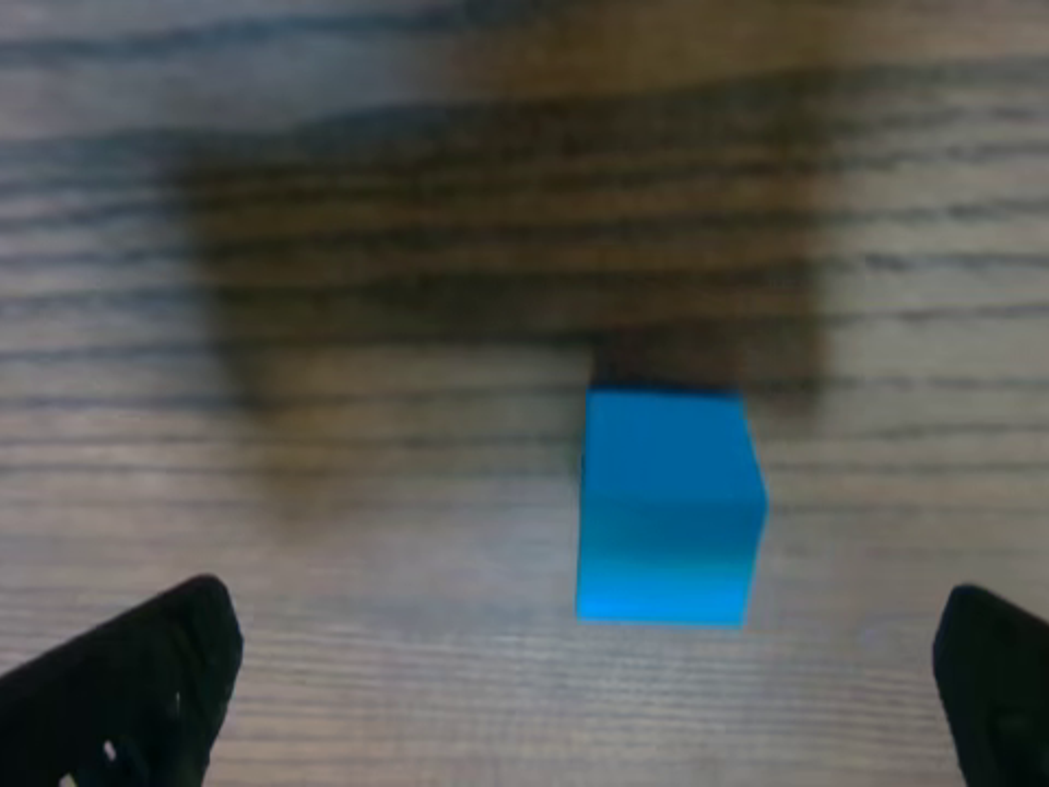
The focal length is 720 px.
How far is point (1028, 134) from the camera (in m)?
0.10
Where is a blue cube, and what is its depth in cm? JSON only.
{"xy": [669, 508], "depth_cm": 9.9}
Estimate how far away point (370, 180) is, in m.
0.10
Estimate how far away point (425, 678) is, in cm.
15.9
